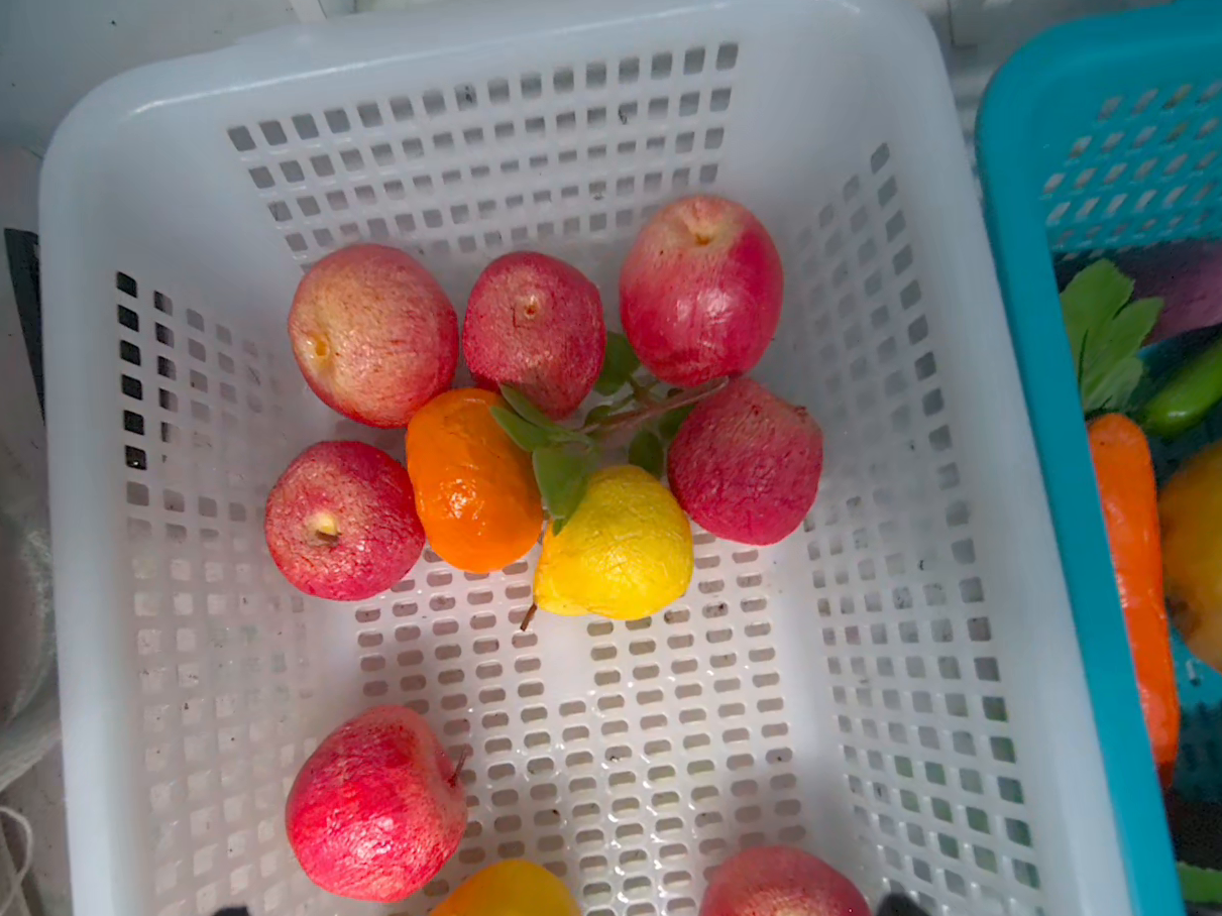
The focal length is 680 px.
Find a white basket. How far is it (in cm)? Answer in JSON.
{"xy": [850, 706], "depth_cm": 25.4}
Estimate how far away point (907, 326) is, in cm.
20.7
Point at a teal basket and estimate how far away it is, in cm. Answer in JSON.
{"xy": [1199, 118], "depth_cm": 21.8}
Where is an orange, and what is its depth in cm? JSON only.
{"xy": [479, 504], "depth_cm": 22.8}
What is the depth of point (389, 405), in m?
0.248
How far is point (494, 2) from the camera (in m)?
0.203
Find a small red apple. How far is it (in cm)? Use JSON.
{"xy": [345, 530], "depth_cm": 23.7}
